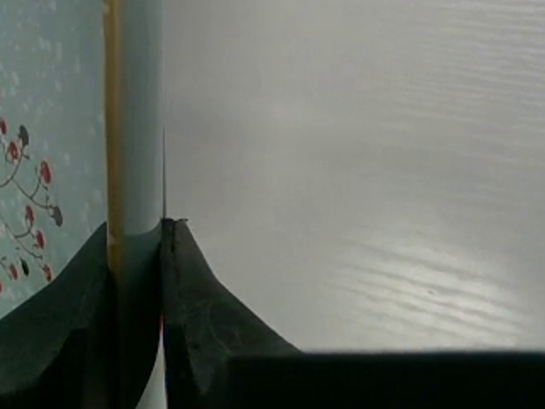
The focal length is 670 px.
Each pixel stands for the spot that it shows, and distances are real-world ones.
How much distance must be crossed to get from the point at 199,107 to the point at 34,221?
0.257ft

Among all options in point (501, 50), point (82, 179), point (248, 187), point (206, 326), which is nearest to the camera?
point (206, 326)

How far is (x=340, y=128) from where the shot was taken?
0.24m

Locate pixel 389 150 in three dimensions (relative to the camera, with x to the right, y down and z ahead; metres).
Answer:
(0.039, -0.019, 0.236)

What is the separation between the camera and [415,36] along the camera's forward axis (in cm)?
22.4

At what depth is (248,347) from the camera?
0.08m

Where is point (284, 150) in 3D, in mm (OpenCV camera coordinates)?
(4, -19, 242)

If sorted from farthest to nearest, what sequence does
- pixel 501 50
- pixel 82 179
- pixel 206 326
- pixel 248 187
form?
pixel 248 187
pixel 501 50
pixel 82 179
pixel 206 326

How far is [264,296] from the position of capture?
10.20 inches

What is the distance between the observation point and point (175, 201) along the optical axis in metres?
0.26

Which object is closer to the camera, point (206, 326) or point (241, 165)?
point (206, 326)

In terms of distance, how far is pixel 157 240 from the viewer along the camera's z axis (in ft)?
0.39

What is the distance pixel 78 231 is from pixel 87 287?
9.0 centimetres

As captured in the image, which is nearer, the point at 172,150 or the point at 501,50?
the point at 501,50

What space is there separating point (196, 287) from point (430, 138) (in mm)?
147

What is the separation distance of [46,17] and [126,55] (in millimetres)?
88

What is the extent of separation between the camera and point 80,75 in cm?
17.3

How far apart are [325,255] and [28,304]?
0.16 m

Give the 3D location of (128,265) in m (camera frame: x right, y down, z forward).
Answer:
(-0.024, 0.010, 0.111)

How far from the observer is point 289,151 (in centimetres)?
24.2

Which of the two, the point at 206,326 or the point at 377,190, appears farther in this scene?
the point at 377,190

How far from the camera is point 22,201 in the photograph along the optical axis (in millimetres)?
192

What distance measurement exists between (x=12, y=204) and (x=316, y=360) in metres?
0.18
